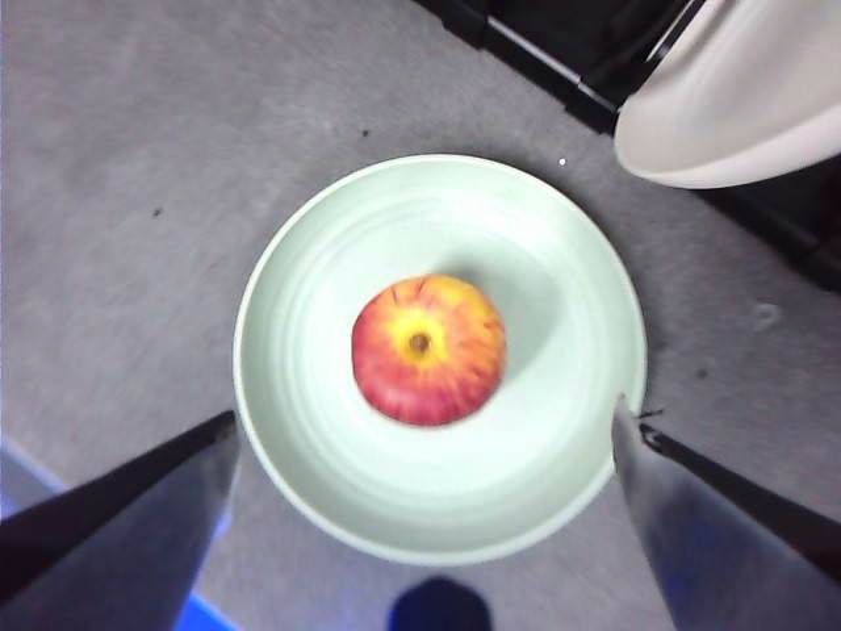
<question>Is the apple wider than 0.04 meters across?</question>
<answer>yep</answer>
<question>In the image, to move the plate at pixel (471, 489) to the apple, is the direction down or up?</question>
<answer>up</answer>
